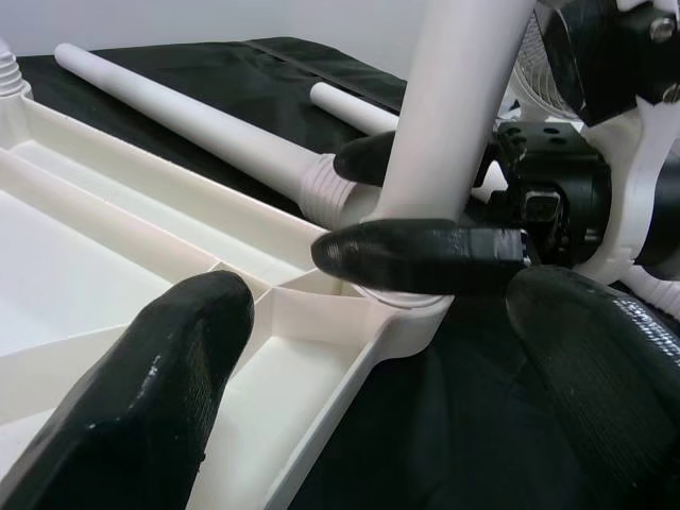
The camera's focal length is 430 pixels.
The spot at (622, 130) lies at roughly 13.5 cm from the camera.
Measured from the camera, the spot at (282, 190) is 26.2 cm away.
Comparing the spot at (322, 302) and the spot at (94, 153), the smaller distance from the camera belongs to the spot at (322, 302).
The real-world distance between the spot at (282, 190) and the spot at (322, 302) is approximately 10.3 cm.
